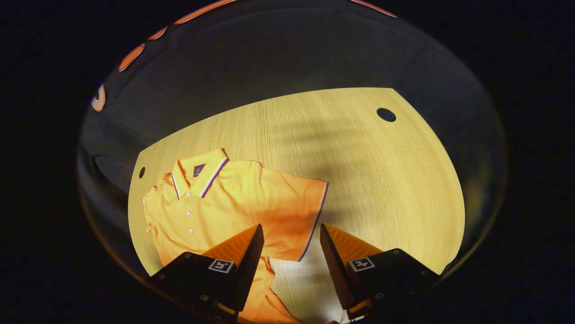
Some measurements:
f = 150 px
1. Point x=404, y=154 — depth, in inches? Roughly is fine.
9 inches
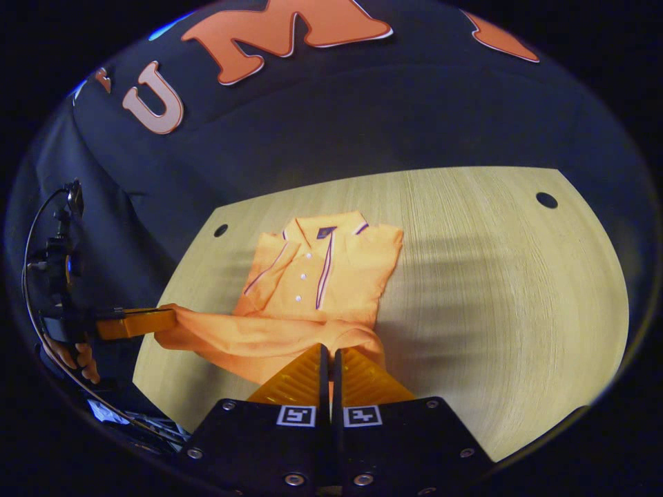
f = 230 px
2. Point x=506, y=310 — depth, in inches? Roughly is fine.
8 inches
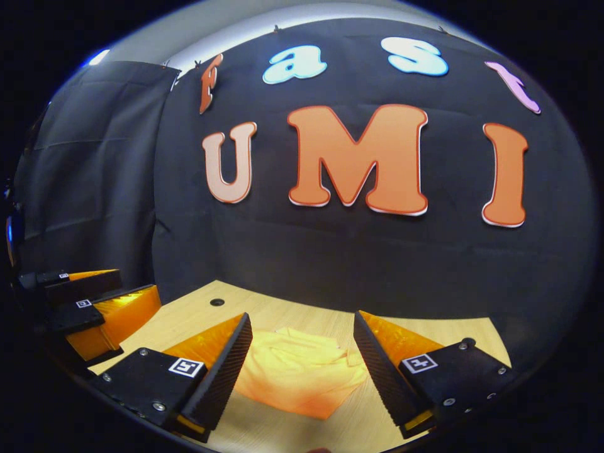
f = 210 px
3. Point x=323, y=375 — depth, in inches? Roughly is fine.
12 inches
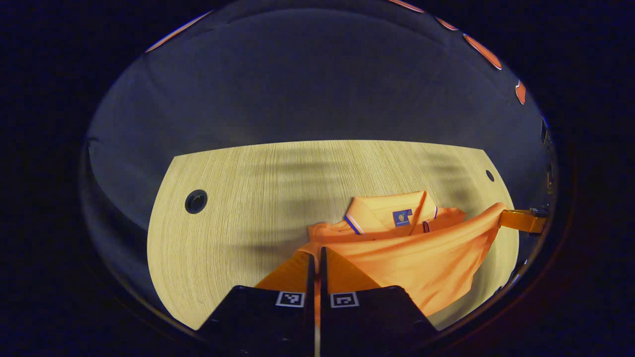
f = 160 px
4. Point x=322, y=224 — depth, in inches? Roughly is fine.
9 inches
